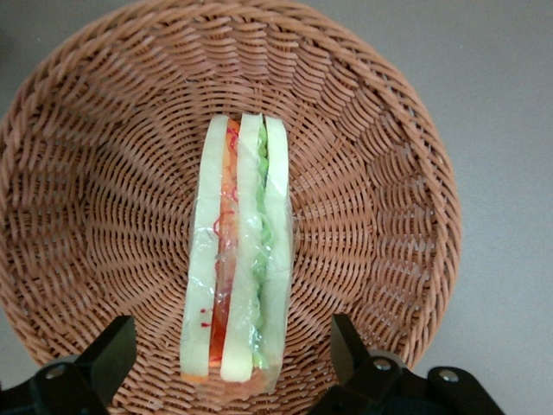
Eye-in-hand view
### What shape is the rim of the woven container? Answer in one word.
Round

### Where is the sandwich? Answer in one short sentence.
The sandwich is in the wicker basket.

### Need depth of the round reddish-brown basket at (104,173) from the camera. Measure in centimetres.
about 24.0 cm

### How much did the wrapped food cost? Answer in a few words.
Can't tell from the photo

